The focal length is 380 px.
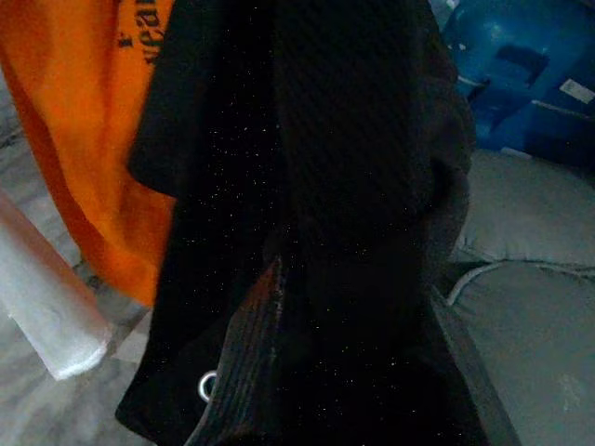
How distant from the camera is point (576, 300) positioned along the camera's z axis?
0.322 m

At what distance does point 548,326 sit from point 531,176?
210 millimetres

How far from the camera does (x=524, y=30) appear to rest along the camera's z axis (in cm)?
43.4

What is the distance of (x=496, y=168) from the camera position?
1.497 ft

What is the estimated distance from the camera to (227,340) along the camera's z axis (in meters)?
0.068

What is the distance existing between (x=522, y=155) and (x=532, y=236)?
20.3 centimetres

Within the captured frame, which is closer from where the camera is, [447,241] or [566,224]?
[447,241]

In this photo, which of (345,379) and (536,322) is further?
(536,322)

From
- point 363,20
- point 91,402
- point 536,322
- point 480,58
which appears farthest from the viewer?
point 91,402

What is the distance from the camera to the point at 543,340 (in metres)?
0.305

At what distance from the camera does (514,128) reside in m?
0.504

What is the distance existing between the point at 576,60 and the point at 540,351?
0.360 meters

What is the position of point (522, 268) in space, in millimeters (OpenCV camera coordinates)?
(206, 44, 346)

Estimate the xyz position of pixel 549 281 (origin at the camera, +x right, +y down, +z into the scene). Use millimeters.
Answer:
(224, 55, 335)

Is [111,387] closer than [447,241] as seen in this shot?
No

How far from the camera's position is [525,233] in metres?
0.372

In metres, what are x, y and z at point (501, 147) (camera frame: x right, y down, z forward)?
(0.281, -0.101, 0.520)

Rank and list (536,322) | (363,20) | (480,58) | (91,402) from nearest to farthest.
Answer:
(363,20)
(536,322)
(480,58)
(91,402)

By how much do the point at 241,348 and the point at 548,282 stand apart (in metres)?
0.358

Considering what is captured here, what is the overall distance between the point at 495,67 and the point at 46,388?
34.62 inches

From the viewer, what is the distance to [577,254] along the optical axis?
357 millimetres

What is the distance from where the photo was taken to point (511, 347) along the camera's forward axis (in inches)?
12.23
